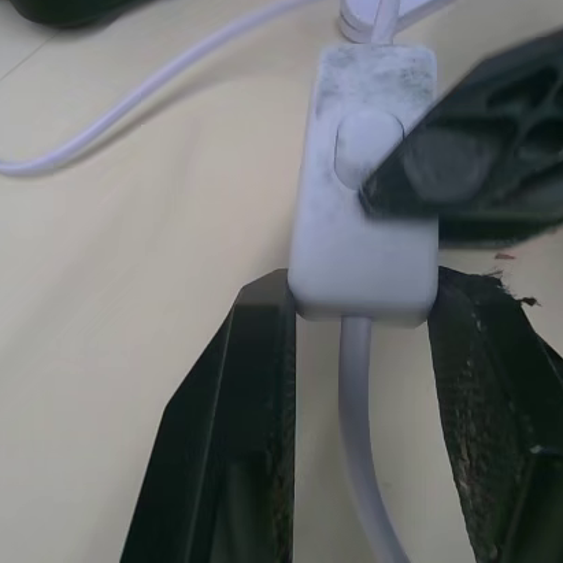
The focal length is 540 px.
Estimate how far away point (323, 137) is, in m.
0.09
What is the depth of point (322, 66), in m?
0.10
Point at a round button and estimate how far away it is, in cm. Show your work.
Location: (369, 132)
Edges: (336, 169), (388, 112)
Size in the image = √((388 − 336)² + (169 − 112)²) = 77 px
Real size ≈ 1.3 cm
Depth = focal length × real size ÷ size in the image = 540 × 1.3 ÷ 77 = 9.1 cm
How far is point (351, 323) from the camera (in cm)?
8.4
